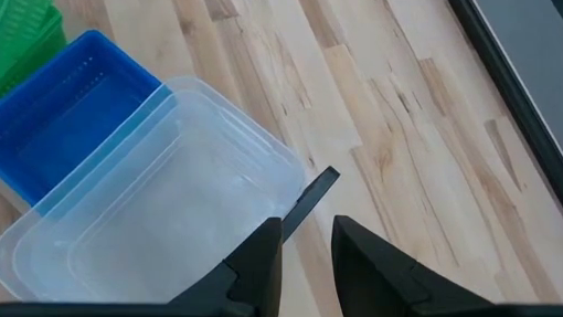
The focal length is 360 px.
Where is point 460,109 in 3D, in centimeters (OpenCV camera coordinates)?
(25.2, -6.8, 51.1)

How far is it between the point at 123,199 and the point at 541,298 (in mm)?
501

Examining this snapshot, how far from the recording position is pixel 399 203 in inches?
17.98

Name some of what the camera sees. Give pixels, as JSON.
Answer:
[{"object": "clear basket", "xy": [160, 213]}]

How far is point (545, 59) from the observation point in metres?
1.729

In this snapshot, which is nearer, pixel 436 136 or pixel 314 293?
pixel 314 293

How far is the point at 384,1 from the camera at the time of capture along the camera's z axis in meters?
0.557

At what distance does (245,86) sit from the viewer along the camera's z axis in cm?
48.1

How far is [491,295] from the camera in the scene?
43.4cm

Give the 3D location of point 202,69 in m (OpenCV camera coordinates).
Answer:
(-0.106, -0.119, 0.481)

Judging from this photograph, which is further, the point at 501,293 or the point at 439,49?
the point at 439,49

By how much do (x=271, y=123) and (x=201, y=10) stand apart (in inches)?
7.67

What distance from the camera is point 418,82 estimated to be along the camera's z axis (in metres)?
0.518

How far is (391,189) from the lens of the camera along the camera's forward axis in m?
0.461

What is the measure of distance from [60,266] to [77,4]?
1.206ft

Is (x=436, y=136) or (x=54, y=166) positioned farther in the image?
(x=436, y=136)

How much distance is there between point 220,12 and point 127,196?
0.304 meters

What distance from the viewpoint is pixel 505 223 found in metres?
0.465
